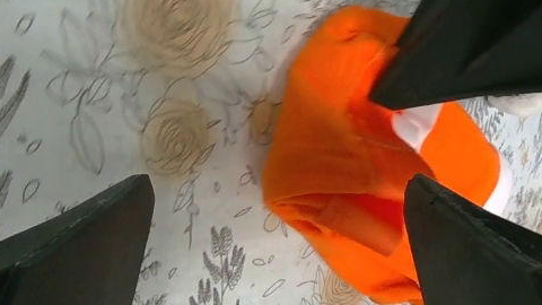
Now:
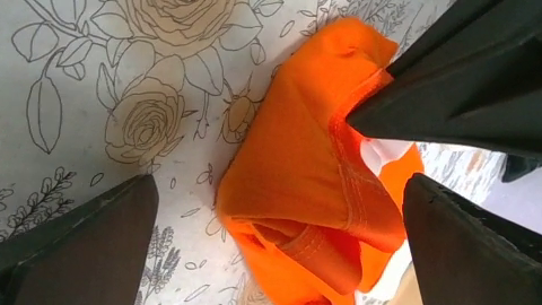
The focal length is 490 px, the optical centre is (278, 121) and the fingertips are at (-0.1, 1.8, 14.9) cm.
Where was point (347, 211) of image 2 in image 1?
[369, 176]
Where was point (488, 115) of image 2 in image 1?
[493, 60]
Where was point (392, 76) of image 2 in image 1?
[397, 47]
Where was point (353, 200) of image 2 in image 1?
[376, 166]
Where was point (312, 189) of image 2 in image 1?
[329, 166]
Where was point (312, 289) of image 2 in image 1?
[389, 270]
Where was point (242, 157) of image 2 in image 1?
[272, 152]
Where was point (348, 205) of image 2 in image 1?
[370, 170]
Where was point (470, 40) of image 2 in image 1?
out of view
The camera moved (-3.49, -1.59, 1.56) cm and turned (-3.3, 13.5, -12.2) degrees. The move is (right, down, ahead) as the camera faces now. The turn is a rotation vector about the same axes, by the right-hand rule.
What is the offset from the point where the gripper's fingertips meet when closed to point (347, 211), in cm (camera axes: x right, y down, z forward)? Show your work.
In image 1: (369, 176)
Lens distortion: small
Corrected for the turn = (369, 176) rotated by (3.3, -13.5, 12.2) degrees = (243, 153)
Shift in x = 243 - 347 = -104 px
Pixels from centre = 243 - 278 = -35 px
Depth = (focal length * move right - pixels from centre * move ahead) / shift = (490 * (-3.49) - (-35) * 1.56) / (-104) = (-1710.1 - (-54.6)) / (-104) = -1655.5 / (-104) = 15.9 cm
Right of the camera = (x - centre x) * depth / focal length = (347 - 278) * 15.9 / 490 = 2.2 cm
Down from the camera = (y - centre y) * depth / focal length = (211 - 121) * 15.9 / 490 = 2.9 cm
From the fingertips = (right, down, depth) - fingertips = (2.2, 2.9, 15.9) - (-0.1, 1.8, 14.9) = (2.3, 1.1, 1.0) cm
If I closed now, would that point be between the fingertips? maybe
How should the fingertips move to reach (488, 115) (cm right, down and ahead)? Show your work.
In image 1: (493, 60)
Lens distortion: small
Corrected for the turn = (493, 60) rotated by (3.3, -13.5, 12.2) degrees = (378, 69)
Shift in x = 378 - 488 = -110 px
Pixels from centre = 378 - 278 = 100 px
Depth = (focal length * move right - pixels from centre * move ahead) / shift = (490 * (-3.49) - 100 * 1.56) / (-110) = (-1710.1 - 156) / (-110) = -1866.1 / (-110) = 17.0 cm
Right of the camera = (x - centre x) * depth / focal length = (488 - 278) * 17.0 / 490 = 7.3 cm
Down from the camera = (y - centre y) * depth / focal length = (115 - 121) * 17.0 / 490 = -0.2 cm
From the fingertips = (right, down, depth) - fingertips = (7.3, -0.2, 17.0) - (-0.1, 1.8, 14.9) = (7.4, -2.0, 2.1) cm
If I closed now, would that point be between the fingertips? no
